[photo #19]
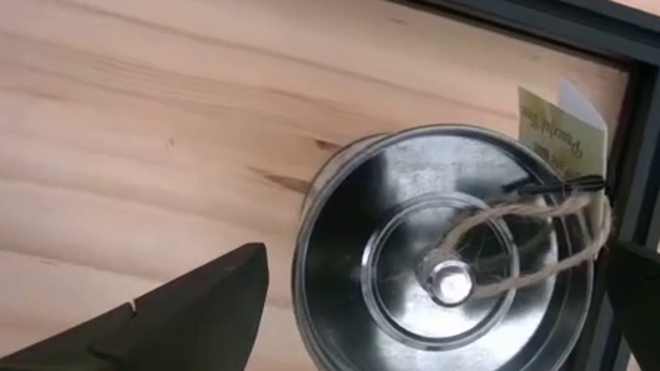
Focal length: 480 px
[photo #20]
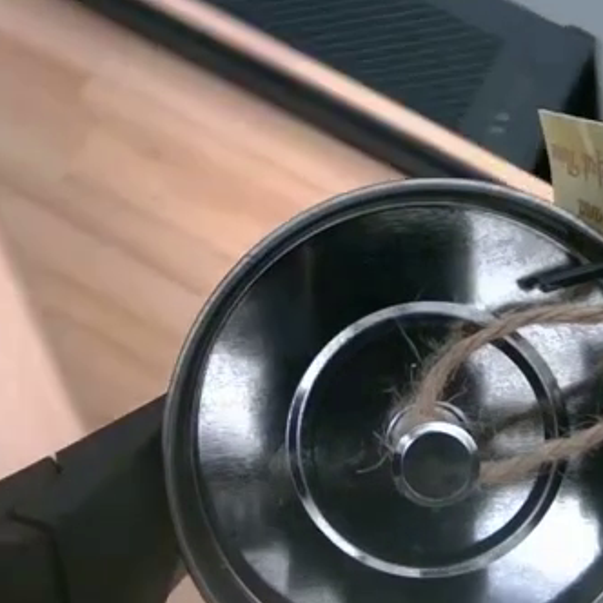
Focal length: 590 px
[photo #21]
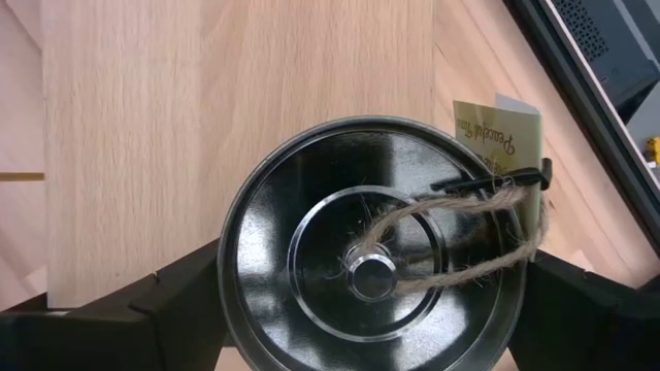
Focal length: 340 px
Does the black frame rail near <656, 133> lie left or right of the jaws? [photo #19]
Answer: right
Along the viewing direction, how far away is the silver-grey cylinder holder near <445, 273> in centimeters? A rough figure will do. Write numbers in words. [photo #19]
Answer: eleven centimetres
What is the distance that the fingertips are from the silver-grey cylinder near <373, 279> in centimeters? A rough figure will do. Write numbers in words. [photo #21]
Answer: three centimetres
